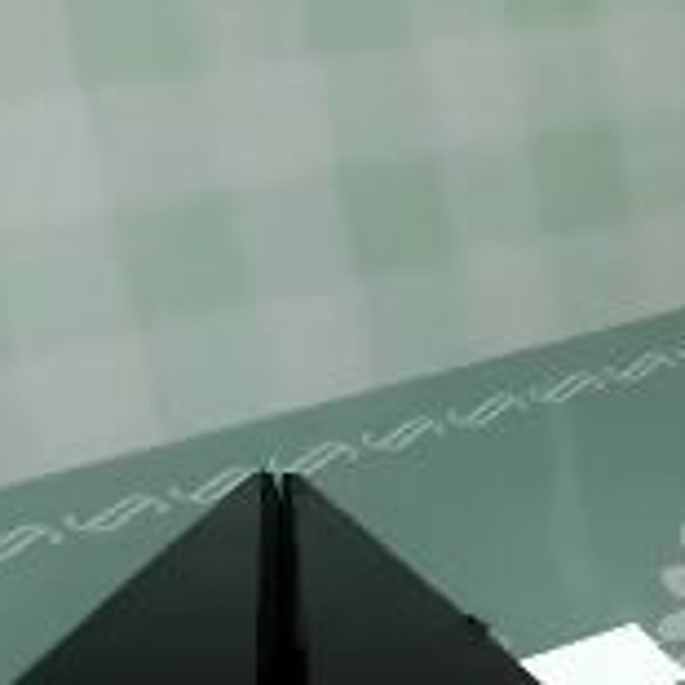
Depth estimate for the surface at [461, 541], please. Answer in centimeters. Digits only.
39.5
Given the surface at [329, 152] and the surface at [625, 285], return the one closer to the camera.
surface at [329, 152]
Which one is more in the foreground, the surface at [603, 545] or the surface at [201, 475]?
surface at [201, 475]
Camera distance of the surface at [143, 386] (centimeters)? Digits only.
34.0
Tell me how far into the scene the surface at [342, 293] sits, measured from the camera. Answer in centimeters. Digits only.
36.7
